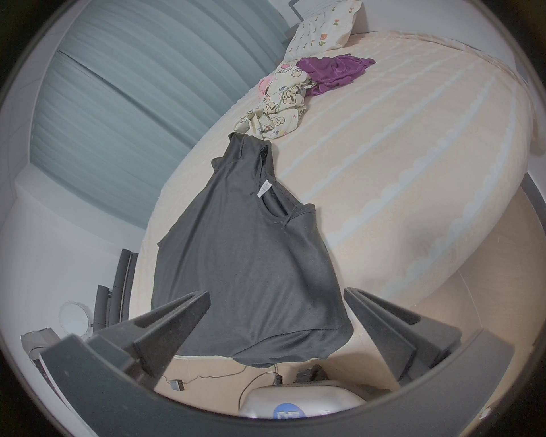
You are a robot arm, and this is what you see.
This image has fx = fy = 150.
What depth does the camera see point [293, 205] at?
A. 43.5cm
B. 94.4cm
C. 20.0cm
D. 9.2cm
C.
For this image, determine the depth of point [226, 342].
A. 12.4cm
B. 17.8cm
B.
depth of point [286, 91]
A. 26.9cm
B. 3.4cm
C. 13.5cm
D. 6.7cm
A.
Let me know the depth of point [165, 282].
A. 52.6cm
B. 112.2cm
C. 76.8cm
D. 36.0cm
D.
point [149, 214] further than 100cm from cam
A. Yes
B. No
A.
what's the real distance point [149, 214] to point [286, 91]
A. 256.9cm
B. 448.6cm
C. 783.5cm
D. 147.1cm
A.
